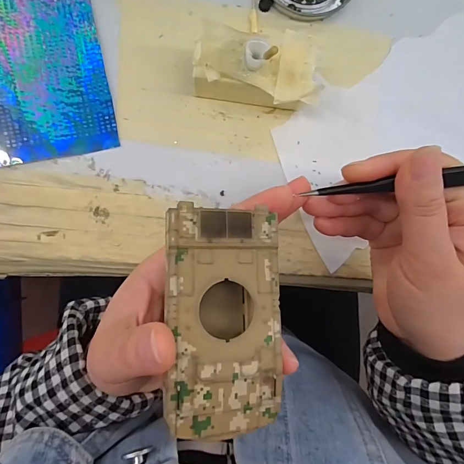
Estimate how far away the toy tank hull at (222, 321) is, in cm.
15.3
